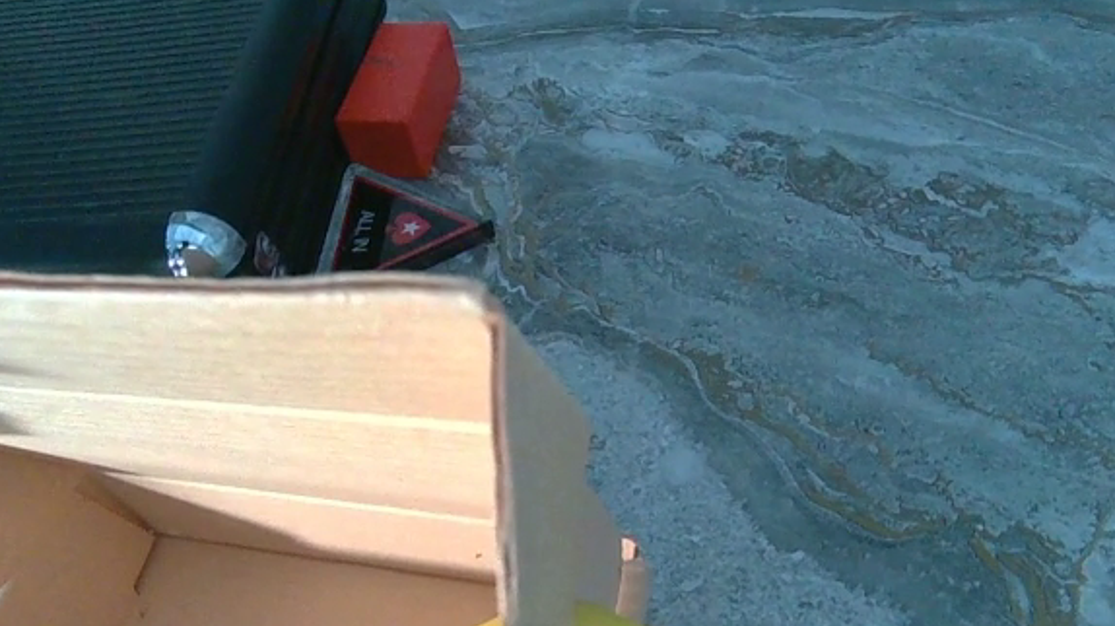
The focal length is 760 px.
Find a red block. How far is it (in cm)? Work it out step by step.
Position in the image: (403, 92)
Edge pixels: (356, 77), (451, 111)
Apparent size = sqrt((451 - 356)**2 + (111 - 77)**2) = 101 px
Actual size ~ 3.9 cm
Distance = focal length * actual size / apparent size = 760 * 3.9 / 101 = 29.3 cm
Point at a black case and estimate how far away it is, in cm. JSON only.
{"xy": [111, 72], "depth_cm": 25.1}
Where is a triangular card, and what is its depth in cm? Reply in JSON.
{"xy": [403, 234], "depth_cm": 27.5}
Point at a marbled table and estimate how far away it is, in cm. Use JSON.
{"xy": [847, 286], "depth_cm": 24.6}
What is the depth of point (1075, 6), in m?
0.30
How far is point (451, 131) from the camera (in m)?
0.31
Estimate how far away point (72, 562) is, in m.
0.19
